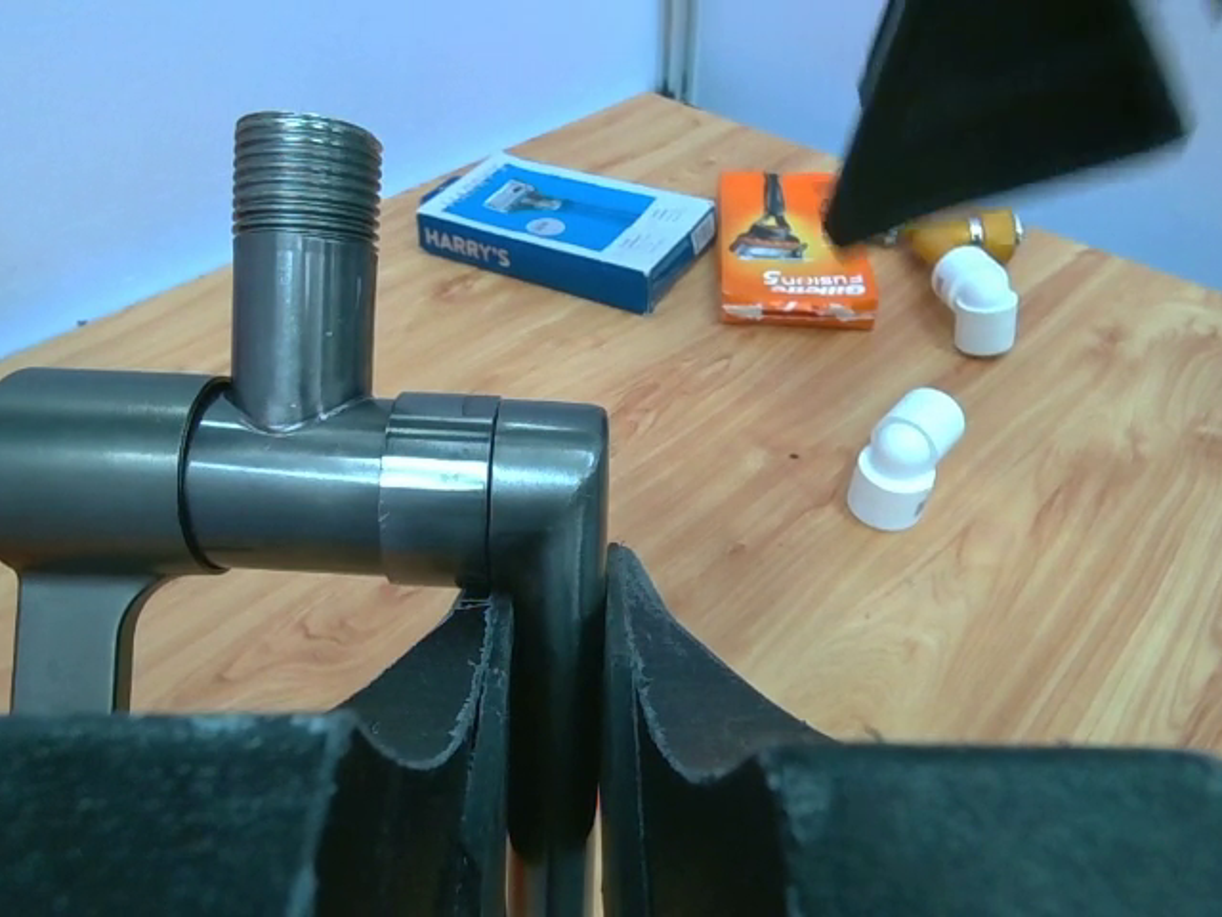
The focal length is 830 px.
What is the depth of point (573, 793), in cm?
11.2
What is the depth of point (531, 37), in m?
0.743
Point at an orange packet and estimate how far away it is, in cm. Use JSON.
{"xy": [799, 281], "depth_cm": 54.2}
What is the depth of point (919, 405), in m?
0.395
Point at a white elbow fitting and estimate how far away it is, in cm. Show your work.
Position in the image: (967, 277)
Edges: (957, 247), (1000, 355)
Span in pixels = sqrt((1000 - 957)^2 + (355 - 247)^2) = 116 px
Real span: about 7.4 cm
Distance from the camera = focal length * real span / span in pixels = 830 * 7.4 / 116 = 52.9 cm
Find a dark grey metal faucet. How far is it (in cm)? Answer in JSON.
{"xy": [151, 478], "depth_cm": 10.6}
